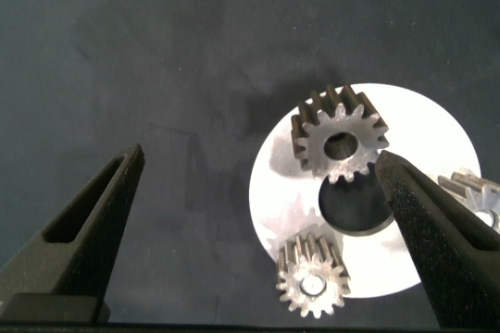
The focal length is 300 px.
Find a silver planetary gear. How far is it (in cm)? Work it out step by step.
Pixel: (339, 129)
Opposite edges: (291, 136), (385, 131)
Apparent size = √((385 − 291)² + (136 − 131)²) = 94 px
Real size ≈ 4.0 cm
Distance from the camera = focal length × real size ÷ apparent size = 300 × 4.0 ÷ 94 = 12.8 cm
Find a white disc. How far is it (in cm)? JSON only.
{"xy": [427, 138], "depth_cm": 17.1}
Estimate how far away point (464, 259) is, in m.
0.07
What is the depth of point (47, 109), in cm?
20.6
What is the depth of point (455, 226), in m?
0.09
